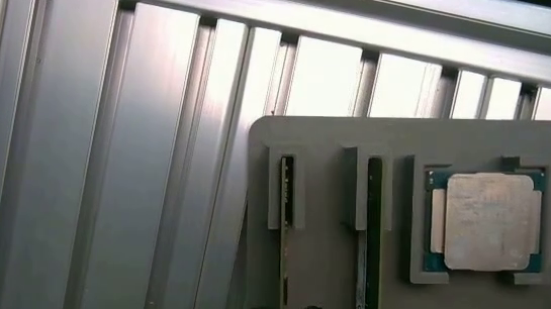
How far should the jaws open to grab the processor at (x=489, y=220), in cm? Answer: Approx. 4.9 cm.
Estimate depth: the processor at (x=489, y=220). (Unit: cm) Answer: Approx. 17.3 cm.
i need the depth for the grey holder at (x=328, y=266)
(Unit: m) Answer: Approx. 0.187 m.
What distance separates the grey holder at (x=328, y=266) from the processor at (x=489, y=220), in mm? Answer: Approx. 74 mm.
